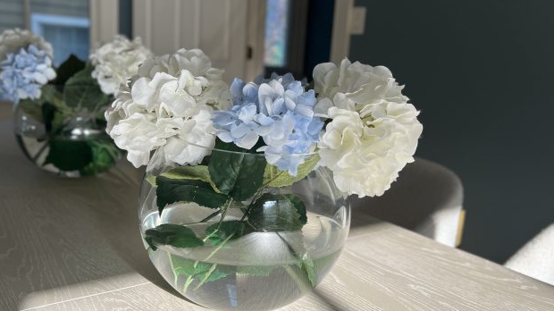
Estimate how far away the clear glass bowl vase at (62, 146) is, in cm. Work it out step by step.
Endpoints: (13, 128), (120, 156)
Physical span ≈ 21.6 cm
Span in pixels = √((120 - 13)² + (156 - 128)²) = 111 px
Focal length ≈ 540 px
Distance = focal length × physical span / span in pixels = 540 × 21.6 / 111 = 105.1 cm
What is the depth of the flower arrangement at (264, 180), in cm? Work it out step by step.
Endpoints: (107, 128), (423, 128)
Physical span ≈ 30.3 cm
Span in pixels = 423 - 107 = 316 px
Distance = focal length × physical span / span in pixels = 540 × 30.3 / 316 = 51.8 cm
